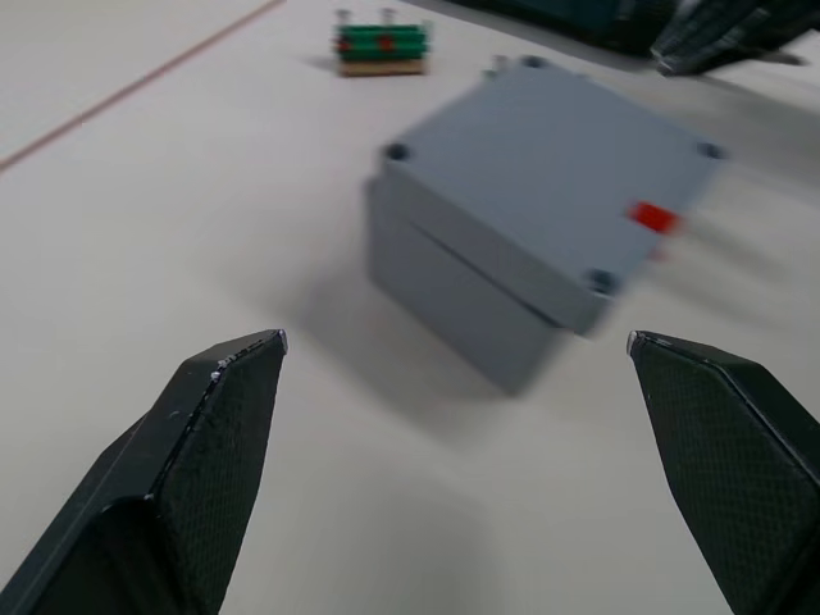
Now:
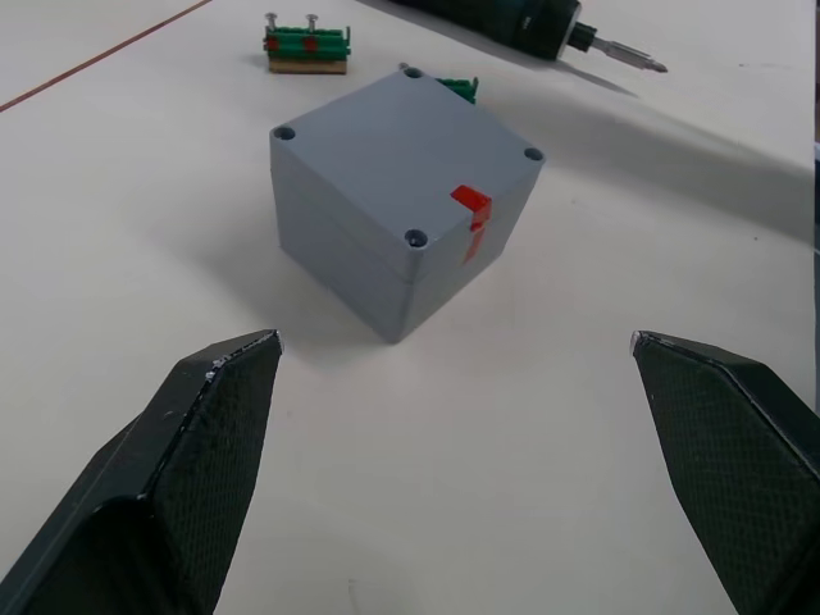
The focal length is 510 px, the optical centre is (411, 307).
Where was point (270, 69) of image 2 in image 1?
[343, 73]
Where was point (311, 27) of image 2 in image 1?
[387, 23]
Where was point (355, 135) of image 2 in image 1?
[473, 146]
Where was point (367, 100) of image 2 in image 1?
[480, 102]
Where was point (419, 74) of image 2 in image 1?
[541, 63]
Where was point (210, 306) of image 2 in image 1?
[297, 357]
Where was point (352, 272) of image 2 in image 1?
[472, 315]
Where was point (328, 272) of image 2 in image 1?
[437, 312]
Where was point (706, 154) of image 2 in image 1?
out of view
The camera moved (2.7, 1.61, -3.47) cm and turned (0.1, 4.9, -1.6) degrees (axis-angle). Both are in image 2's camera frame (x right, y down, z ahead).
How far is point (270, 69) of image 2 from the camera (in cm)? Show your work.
Match in image 1: (343, 73)
Lens distortion: small
Without the rotation = (343, 73) rotated by (-0.1, -4.9, 1.6) degrees = (305, 68)
Disparity in x = 305 - 270 = 35 px
Pixels from centre = 305 - 411 = -106 px
Depth = (focal length · move right - pixels from centre · move ahead) / disparity = (510 · 2.7 - (-106) · (-3.47)) / 35 = (1377 - 367.82) / 35 = 1009.18 / 35 = 28.8 cm
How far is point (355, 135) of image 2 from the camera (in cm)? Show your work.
Match in image 1: (473, 146)
Lens distortion: small
Without the rotation = (473, 146) rotated by (-0.1, -4.9, 1.6) degrees = (433, 149)
Disparity in x = 433 - 355 = 78 px
Pixels from centre = 433 - 411 = 22 px
Depth = (focal length · move right - pixels from centre · move ahead) / disparity = (510 · 2.7 - 22 · (-3.47)) / 78 = (1377 - (-76.34)) / 78 = 1453.34 / 78 = 18.6 cm
